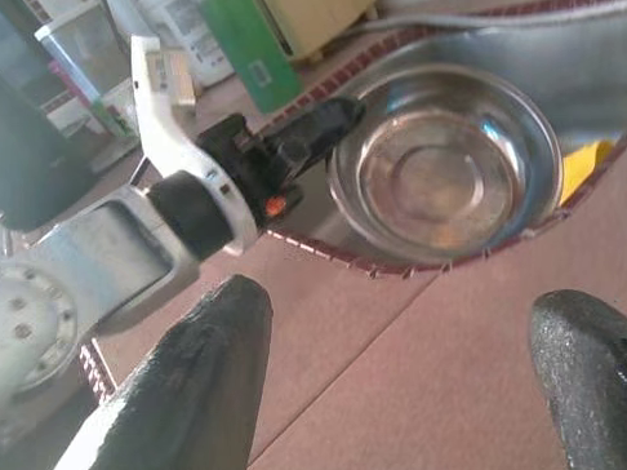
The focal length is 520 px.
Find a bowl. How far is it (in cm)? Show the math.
Location: (448, 168)
Edges: (333, 194), (550, 126)
Span in the image = sqrt((550 - 333)**2 + (194 - 126)**2) = 227 px
Actual span ~ 13.1 cm
Depth = focal length * actual span / span in the image = 520 * 13.1 / 227 = 30.0 cm
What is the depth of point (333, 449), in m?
0.206
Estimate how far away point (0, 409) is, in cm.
20.3
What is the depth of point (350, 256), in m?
0.305
